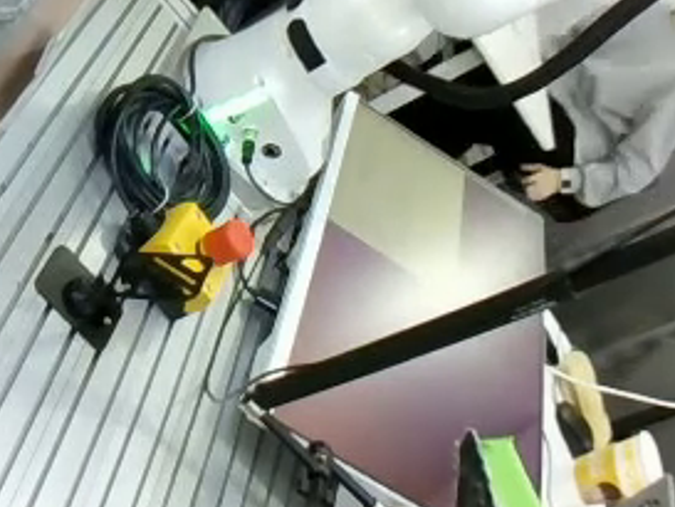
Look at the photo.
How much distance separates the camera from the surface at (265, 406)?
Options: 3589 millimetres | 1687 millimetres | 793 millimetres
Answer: 793 millimetres
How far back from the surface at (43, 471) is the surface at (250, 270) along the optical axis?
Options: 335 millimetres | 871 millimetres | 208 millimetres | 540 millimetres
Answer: 335 millimetres
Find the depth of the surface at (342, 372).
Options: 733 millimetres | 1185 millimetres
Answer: 733 millimetres
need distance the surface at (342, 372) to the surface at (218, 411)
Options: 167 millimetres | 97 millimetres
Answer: 167 millimetres
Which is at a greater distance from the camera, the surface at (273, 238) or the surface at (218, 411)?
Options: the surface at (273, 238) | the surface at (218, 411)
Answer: the surface at (273, 238)
